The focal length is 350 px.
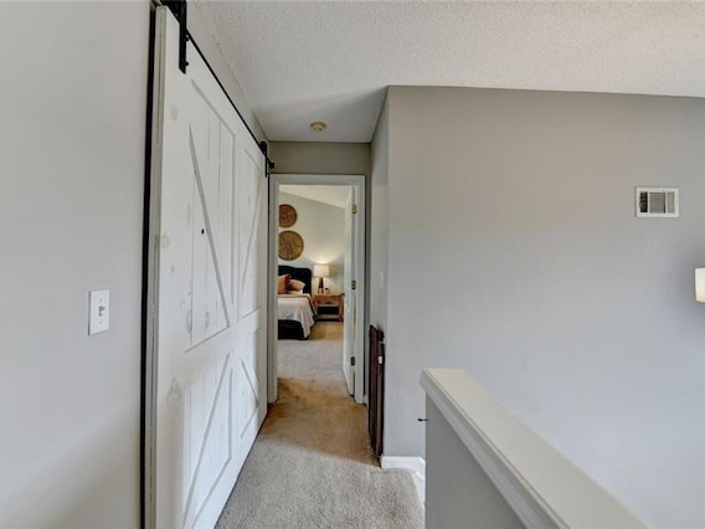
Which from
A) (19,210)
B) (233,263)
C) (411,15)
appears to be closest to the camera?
(19,210)

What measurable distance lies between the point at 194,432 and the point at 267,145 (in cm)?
228

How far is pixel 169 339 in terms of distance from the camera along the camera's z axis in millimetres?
1172

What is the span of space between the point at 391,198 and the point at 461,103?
29.0 inches

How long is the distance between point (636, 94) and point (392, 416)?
8.33 feet

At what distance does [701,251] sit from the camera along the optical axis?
2.19 metres

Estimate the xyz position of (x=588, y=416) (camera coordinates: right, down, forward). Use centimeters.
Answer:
(147, 95, 216)

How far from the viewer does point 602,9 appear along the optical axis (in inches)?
57.3

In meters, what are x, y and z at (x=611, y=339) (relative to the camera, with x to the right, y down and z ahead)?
(1.62, 0.47, 2.17)

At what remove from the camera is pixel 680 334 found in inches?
86.0

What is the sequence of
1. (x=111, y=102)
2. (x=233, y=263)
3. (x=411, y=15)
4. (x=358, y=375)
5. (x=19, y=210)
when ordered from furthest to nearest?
1. (x=358, y=375)
2. (x=233, y=263)
3. (x=411, y=15)
4. (x=111, y=102)
5. (x=19, y=210)

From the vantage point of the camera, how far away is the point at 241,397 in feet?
7.11

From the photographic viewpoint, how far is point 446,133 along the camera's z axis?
2.16m

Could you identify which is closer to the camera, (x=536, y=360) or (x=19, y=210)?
(x=19, y=210)

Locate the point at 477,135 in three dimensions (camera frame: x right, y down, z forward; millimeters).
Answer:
(779, -801, 2164)

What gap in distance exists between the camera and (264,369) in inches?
113

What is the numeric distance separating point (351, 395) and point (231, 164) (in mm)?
2352

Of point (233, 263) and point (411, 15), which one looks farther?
point (233, 263)

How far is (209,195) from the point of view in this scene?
1551 millimetres

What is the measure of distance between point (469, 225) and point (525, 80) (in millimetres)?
900

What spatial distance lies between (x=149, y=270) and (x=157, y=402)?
42cm

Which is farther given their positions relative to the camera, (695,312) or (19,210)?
(695,312)

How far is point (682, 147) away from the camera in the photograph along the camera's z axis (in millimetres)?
2210
